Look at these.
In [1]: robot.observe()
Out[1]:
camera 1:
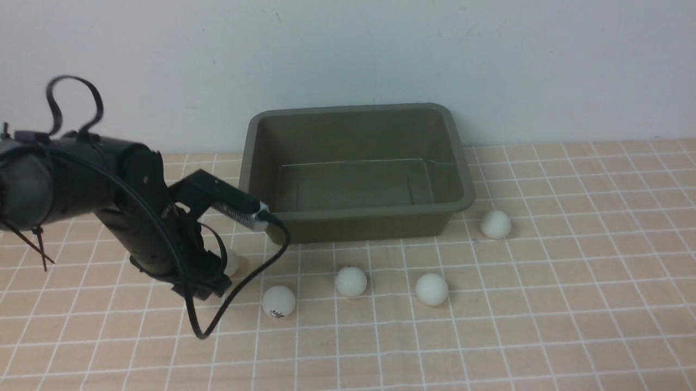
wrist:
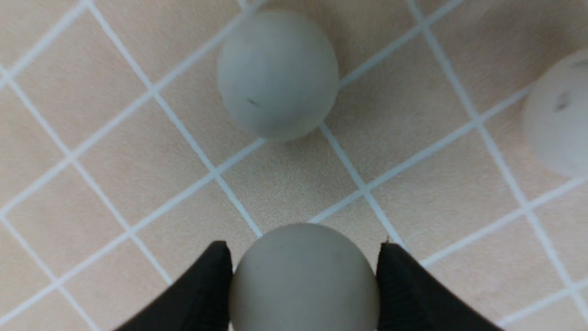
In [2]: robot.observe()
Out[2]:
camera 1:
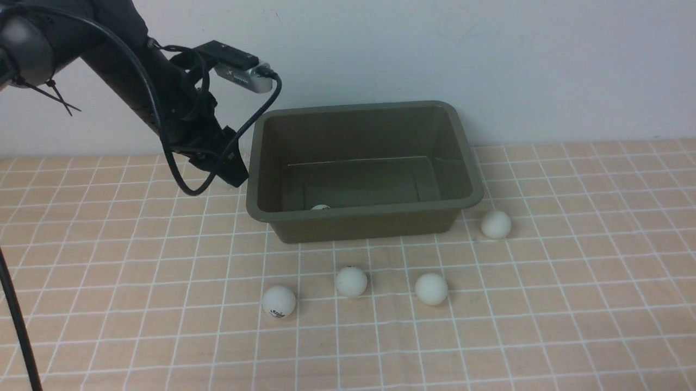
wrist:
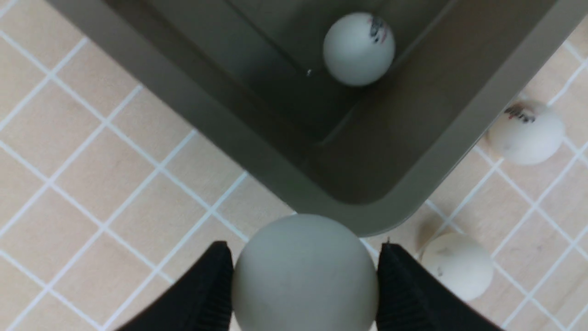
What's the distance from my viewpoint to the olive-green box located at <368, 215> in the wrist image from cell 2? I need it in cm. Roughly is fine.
17
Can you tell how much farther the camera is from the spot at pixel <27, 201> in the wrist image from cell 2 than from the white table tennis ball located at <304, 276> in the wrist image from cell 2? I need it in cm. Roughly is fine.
13
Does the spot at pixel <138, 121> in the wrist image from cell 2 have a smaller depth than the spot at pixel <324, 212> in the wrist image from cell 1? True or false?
false
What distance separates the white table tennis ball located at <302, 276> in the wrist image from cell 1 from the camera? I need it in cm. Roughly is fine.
10
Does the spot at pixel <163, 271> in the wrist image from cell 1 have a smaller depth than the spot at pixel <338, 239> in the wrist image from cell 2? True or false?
false
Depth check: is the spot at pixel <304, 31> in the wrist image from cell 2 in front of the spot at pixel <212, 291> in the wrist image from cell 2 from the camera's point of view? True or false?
false
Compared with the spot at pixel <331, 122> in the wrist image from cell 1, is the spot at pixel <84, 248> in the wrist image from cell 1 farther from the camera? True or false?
true
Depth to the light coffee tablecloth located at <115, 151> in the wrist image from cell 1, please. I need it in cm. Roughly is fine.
17
